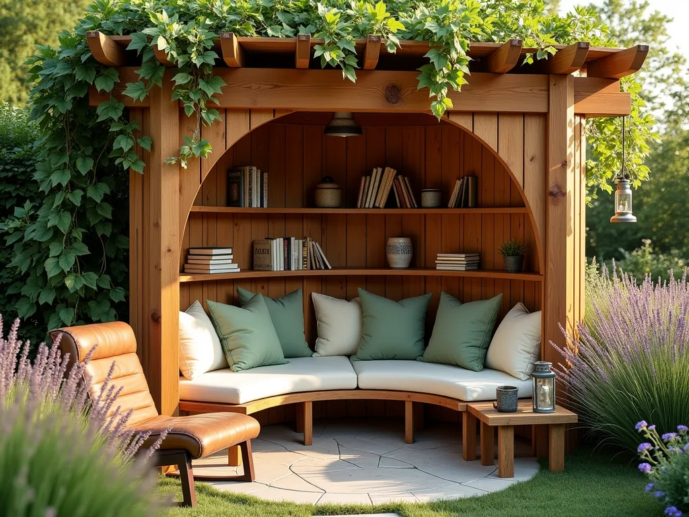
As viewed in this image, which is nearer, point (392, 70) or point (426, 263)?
point (392, 70)

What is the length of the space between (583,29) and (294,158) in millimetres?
2524

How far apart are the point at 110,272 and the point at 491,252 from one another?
2.96 metres

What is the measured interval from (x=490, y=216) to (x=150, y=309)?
9.33 feet

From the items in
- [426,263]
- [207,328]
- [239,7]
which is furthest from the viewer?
[426,263]

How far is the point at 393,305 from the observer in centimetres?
575

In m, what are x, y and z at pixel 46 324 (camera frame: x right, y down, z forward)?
(-2.07, 0.45, 4.95)

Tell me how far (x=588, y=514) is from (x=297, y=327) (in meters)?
2.74

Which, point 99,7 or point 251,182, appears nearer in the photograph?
point 99,7

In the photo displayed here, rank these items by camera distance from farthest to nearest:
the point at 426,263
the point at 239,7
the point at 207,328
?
the point at 426,263 > the point at 207,328 > the point at 239,7

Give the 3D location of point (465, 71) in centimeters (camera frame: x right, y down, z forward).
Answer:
(73, -113, 432)

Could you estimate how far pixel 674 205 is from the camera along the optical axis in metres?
15.9

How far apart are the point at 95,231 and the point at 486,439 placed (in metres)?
2.97

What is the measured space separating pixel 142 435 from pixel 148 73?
8.01ft

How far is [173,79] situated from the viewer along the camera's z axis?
4.25 m

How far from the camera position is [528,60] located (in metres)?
4.33

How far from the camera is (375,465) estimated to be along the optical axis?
15.1 ft

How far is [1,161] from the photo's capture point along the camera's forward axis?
5203 millimetres

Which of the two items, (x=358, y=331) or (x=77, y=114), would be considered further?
(x=358, y=331)

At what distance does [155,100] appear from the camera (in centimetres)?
444

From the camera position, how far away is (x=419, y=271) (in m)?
5.87

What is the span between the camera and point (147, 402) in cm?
424

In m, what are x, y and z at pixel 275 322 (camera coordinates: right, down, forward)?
(-0.54, 0.51, 5.64)
